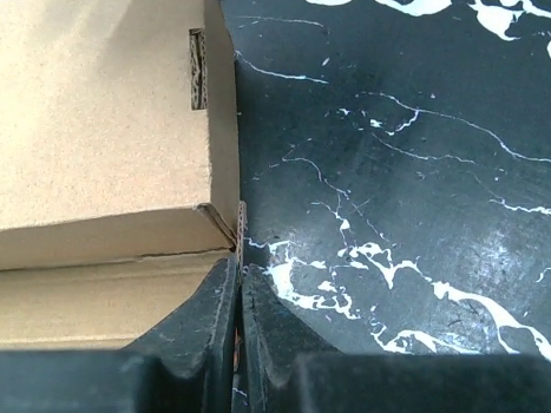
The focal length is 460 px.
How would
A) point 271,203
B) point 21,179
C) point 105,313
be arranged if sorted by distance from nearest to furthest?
point 21,179
point 105,313
point 271,203

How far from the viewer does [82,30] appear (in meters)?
0.153

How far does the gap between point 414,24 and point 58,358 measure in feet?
0.679

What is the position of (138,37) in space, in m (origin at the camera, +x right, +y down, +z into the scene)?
(-0.045, -0.056, 0.150)

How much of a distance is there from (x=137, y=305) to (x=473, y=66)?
0.162 metres

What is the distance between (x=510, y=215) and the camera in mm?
173

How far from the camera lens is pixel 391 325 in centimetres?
16.4

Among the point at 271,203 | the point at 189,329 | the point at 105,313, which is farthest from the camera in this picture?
the point at 271,203

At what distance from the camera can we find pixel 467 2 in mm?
204

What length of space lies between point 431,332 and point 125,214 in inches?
4.33

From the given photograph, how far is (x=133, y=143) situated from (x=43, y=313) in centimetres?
7.5

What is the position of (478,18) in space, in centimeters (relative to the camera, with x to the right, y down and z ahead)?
(8.5, -7.9, 20.1)

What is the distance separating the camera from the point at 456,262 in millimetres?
169

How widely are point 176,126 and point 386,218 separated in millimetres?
86

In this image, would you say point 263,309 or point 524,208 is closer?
point 263,309

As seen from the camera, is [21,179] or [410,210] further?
[410,210]

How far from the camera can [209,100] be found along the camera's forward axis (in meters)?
0.144

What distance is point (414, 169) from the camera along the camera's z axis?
0.598ft

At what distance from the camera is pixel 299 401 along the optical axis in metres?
0.033

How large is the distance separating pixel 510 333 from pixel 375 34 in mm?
130

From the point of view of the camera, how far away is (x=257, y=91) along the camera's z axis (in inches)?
7.90

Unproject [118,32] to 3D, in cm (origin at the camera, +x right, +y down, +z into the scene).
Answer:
(-5.2, -5.8, 15.1)

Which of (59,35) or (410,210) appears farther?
(410,210)
